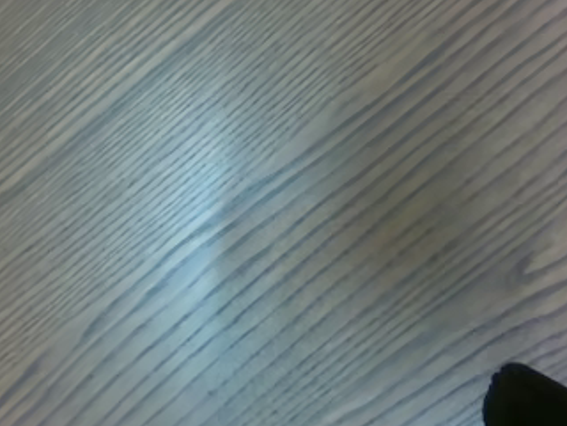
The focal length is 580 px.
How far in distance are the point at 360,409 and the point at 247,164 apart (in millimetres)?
145

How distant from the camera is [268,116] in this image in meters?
0.313

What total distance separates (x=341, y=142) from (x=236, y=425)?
0.542ft

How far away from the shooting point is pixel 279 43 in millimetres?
310

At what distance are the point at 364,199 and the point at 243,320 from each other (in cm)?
9.3

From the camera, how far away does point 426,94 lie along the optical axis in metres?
0.312

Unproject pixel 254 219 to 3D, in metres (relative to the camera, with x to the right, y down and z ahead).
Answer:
(-0.017, 0.003, 0.316)

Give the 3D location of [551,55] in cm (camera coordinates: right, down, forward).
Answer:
(13.7, -8.2, 31.0)

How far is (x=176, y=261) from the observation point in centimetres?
31.8

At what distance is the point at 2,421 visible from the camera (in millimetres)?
325

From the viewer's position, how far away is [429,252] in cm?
31.7

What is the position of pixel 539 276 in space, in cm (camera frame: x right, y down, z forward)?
(13.1, 3.2, 31.8)

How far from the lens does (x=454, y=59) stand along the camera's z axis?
1.020ft

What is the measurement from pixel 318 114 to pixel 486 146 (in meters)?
0.089

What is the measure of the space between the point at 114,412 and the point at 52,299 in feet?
0.241

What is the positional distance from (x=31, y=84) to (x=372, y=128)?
19.4cm

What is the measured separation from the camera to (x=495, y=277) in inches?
12.53

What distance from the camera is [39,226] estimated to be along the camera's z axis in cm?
31.7
